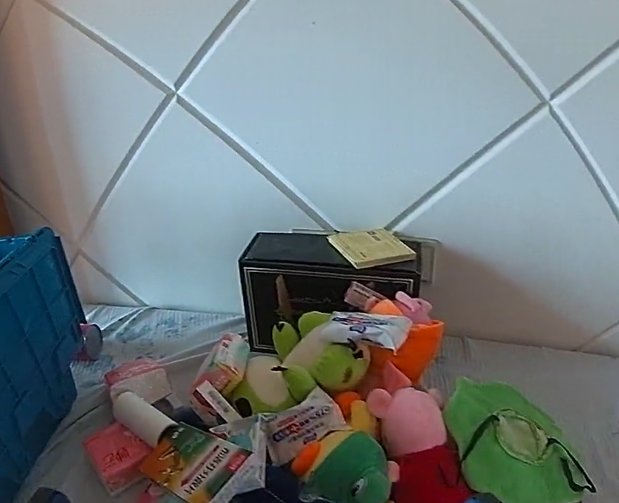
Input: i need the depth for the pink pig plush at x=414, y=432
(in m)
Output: ~0.490 m
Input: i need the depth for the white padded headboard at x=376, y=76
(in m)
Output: ~0.681 m
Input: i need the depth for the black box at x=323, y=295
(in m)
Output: ~0.711 m
